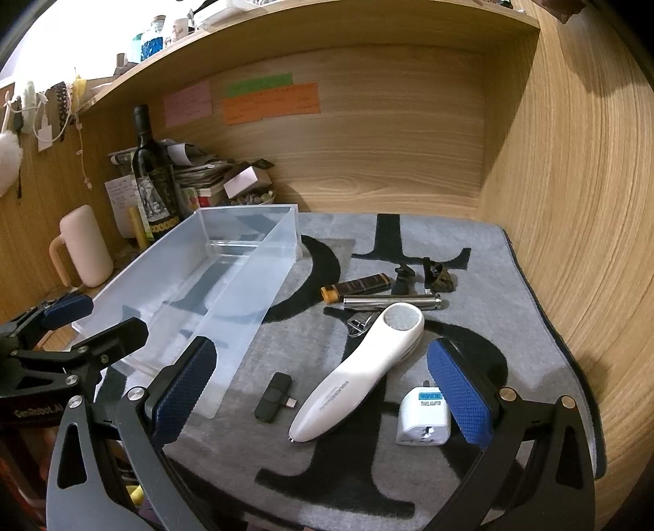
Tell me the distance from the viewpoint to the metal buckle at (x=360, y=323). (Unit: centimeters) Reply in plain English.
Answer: In camera coordinates, the metal buckle at (x=360, y=323) has a depth of 23.7 centimetres.
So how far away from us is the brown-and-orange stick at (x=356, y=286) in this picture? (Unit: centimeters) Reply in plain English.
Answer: The image puts the brown-and-orange stick at (x=356, y=286) at a depth of 27.1 centimetres.
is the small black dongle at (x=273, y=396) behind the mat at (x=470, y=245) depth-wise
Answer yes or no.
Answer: No.
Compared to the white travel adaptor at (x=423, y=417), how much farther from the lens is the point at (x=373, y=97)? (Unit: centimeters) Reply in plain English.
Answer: Measured from the camera, the point at (x=373, y=97) sits behind the white travel adaptor at (x=423, y=417) by 24.3 centimetres.
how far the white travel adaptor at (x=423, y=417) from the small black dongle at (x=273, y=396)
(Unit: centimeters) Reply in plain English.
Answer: The distance from the white travel adaptor at (x=423, y=417) to the small black dongle at (x=273, y=396) is 10.9 centimetres.
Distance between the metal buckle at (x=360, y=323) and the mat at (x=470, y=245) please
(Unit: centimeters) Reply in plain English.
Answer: The real-world distance between the metal buckle at (x=360, y=323) and the mat at (x=470, y=245) is approximately 21.9 centimetres.
